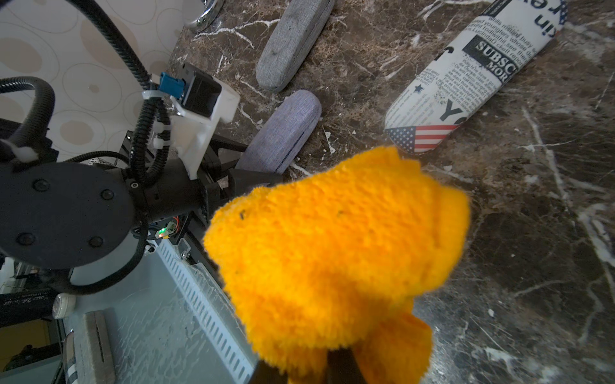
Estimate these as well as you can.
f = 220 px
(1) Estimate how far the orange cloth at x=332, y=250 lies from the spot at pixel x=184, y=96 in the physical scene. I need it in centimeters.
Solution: It comes to 18.2cm.
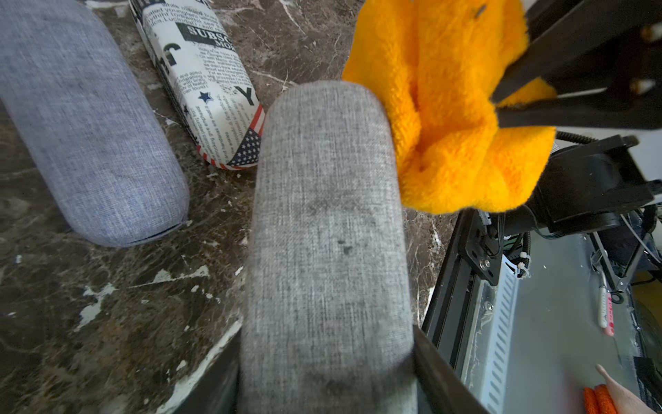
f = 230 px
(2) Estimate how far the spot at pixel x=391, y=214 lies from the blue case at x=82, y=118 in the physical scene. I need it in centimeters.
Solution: It comes to 16.9cm.
